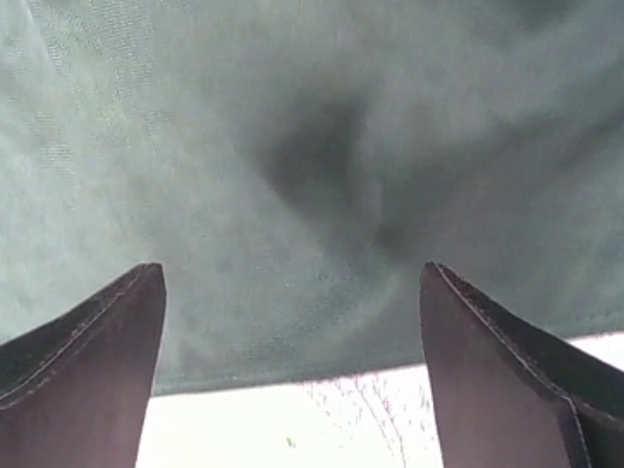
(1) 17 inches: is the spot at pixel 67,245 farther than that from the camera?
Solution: nope
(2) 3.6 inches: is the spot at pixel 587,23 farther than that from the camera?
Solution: yep
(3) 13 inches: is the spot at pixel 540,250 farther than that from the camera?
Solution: nope
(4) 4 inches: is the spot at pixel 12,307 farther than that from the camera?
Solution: yep
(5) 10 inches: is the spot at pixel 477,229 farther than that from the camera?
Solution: nope
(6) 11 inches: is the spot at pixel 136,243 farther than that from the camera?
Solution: nope
